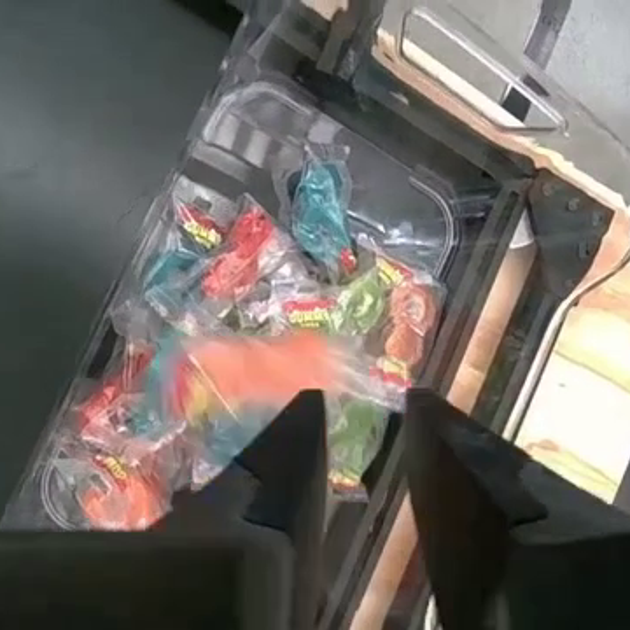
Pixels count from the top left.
sideways offset of the blurred orange sweet at (263, 380) from fingertips: Left by 3.0 cm.
gripper advance to level with the blurred orange sweet at (263, 380): 12.6 cm.
